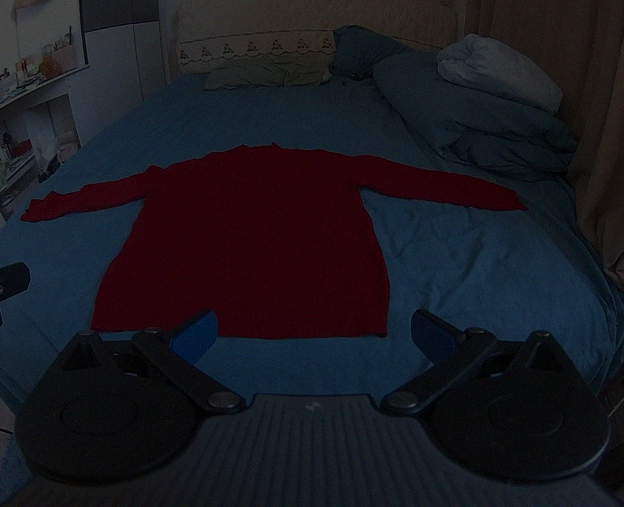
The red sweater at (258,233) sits 48 cm from the camera.
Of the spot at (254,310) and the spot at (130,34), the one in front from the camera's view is the spot at (254,310).
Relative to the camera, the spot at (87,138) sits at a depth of 103 cm.
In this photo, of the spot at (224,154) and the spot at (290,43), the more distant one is the spot at (290,43).
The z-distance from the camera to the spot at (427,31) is 133 cm.
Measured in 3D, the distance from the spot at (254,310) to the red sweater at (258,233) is 15 cm.
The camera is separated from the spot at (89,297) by 37 cm.
